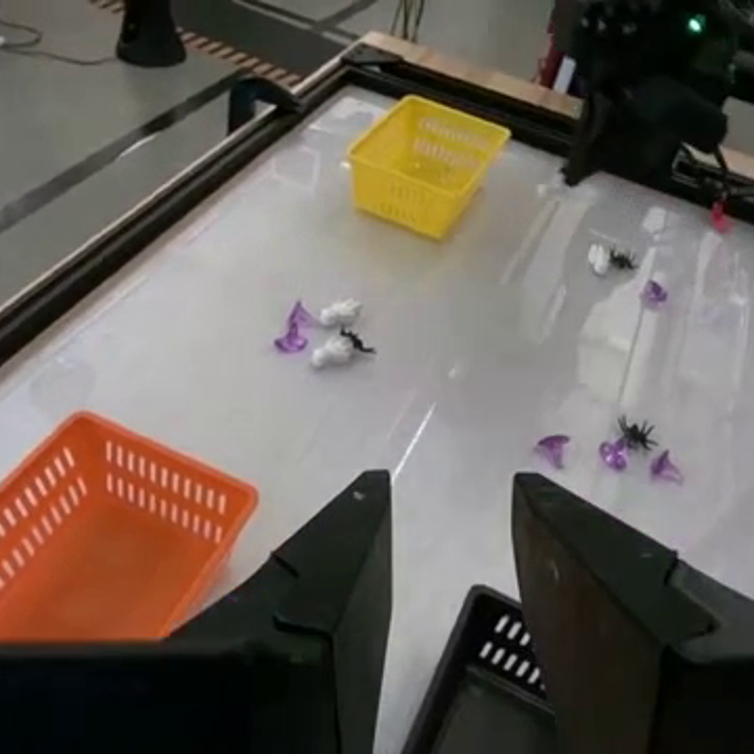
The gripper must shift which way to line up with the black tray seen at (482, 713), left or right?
right
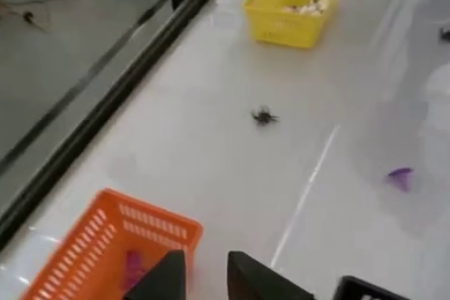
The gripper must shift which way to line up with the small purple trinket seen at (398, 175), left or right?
right
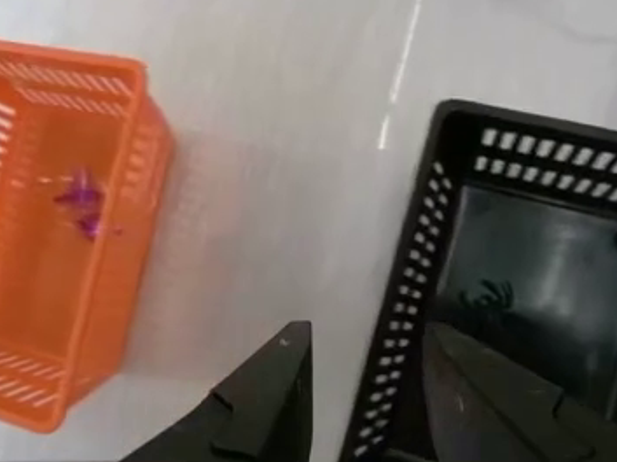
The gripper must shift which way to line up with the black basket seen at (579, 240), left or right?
right
